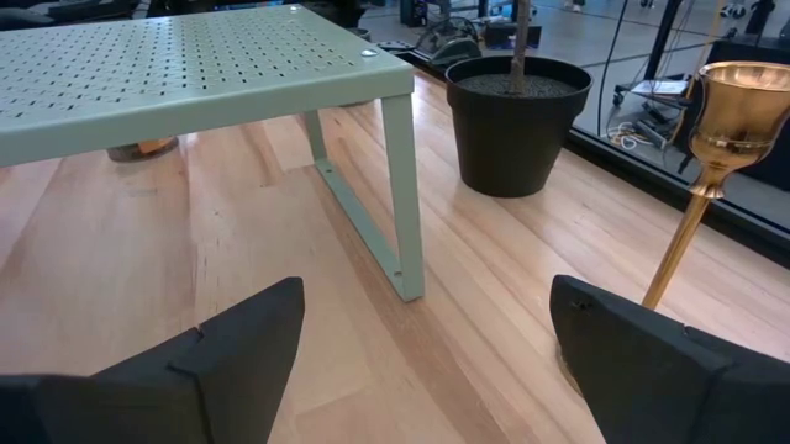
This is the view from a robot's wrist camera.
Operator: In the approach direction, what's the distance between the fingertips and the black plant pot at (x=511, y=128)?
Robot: Looking down the gripper's axis, the fingertips are behind the black plant pot at (x=511, y=128) by 8.7 in.
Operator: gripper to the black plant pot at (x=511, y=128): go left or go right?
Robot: Relative to my fingers, the black plant pot at (x=511, y=128) is on my right.
